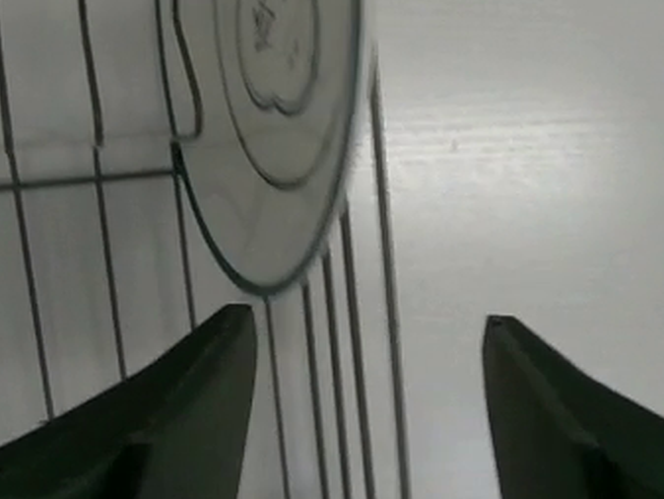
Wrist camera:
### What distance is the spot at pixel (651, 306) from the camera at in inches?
Relative to the camera, the spot at pixel (651, 306) sits at a depth of 14.1 inches.

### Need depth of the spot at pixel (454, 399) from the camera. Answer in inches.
Measured from the camera, the spot at pixel (454, 399) is 14.0 inches away.

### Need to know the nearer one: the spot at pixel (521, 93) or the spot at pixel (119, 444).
Measured from the camera, the closer of the spot at pixel (521, 93) and the spot at pixel (119, 444) is the spot at pixel (119, 444).

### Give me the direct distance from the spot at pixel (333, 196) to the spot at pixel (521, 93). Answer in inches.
The distance of the spot at pixel (333, 196) from the spot at pixel (521, 93) is about 7.2 inches.

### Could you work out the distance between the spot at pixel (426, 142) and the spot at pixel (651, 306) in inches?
Between the spot at pixel (426, 142) and the spot at pixel (651, 306), the distance is 5.3 inches.

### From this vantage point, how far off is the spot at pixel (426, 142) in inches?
The range from the camera to the spot at pixel (426, 142) is 13.2 inches.

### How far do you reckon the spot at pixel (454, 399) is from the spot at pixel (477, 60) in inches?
The distance of the spot at pixel (454, 399) from the spot at pixel (477, 60) is about 6.0 inches.

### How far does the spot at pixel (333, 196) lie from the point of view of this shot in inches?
The camera sees the spot at pixel (333, 196) at a depth of 7.2 inches.

